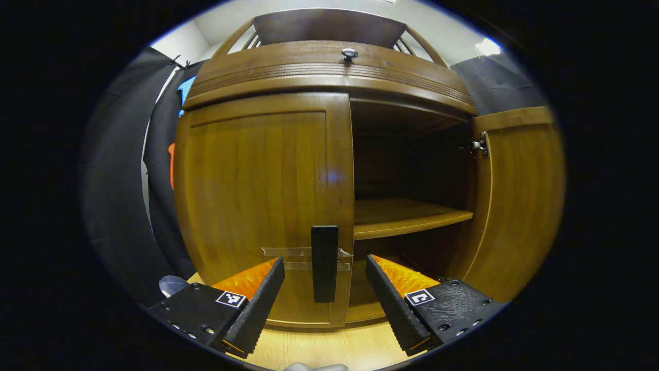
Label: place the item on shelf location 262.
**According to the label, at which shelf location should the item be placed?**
Shelf location 262

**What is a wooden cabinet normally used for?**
It is normally used for storing household items behind closed doors.

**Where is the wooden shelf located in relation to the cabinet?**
Inside the cabinet, behind the right door

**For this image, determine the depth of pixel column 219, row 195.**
Approx. 182 millimetres.

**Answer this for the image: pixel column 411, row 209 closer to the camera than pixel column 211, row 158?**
No.

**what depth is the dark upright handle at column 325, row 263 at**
Approx. 176 millimetres.

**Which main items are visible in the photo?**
A wooden cabinet with two doors and a drawer, dark curtains, and two gripper jaws with orange tips are visible.

